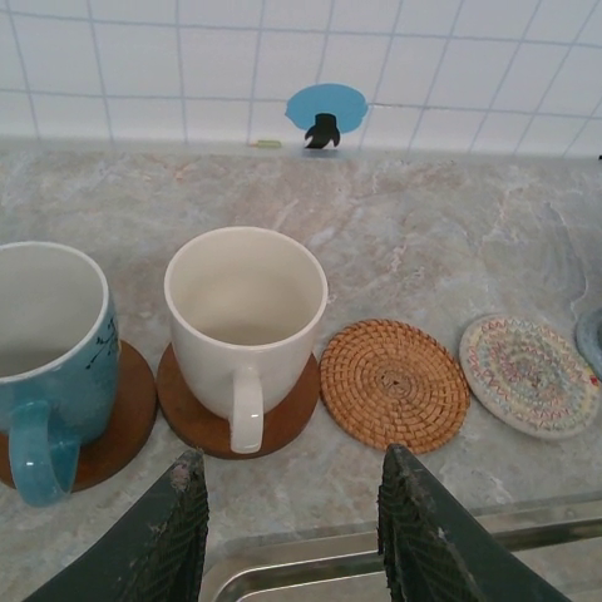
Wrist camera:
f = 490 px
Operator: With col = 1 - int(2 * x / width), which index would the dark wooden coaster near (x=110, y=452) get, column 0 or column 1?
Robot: column 1
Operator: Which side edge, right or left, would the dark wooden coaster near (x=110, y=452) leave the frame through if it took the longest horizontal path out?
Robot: right
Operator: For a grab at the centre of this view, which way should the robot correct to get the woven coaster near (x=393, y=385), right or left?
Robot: right
